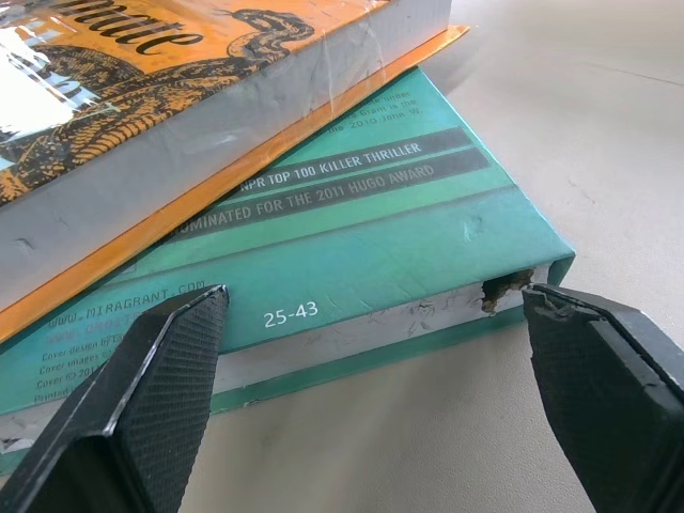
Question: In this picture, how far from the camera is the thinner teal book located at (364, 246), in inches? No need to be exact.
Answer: 4 in

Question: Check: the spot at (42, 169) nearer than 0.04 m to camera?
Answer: No

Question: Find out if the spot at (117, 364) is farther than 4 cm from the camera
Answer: Yes

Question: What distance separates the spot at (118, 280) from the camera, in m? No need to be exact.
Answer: 0.11 m

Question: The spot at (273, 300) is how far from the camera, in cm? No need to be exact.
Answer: 10 cm

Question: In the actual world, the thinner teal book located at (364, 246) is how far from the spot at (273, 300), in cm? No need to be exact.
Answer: 3 cm

